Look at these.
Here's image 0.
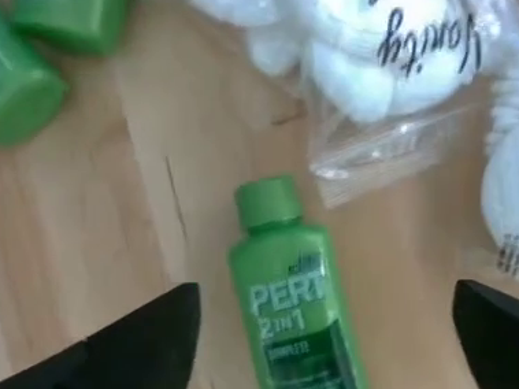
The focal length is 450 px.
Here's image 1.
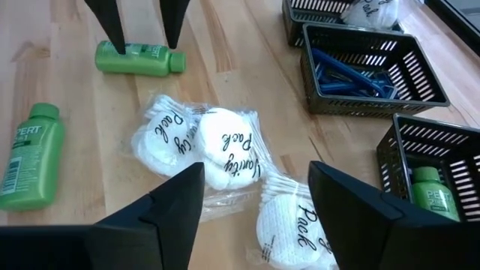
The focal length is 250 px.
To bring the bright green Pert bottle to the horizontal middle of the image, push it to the left.
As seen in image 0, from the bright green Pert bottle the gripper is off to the right.
